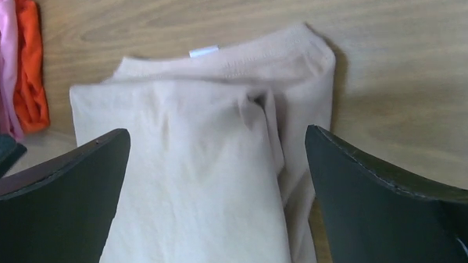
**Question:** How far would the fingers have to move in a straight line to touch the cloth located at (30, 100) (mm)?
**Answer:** It measures 352 mm.

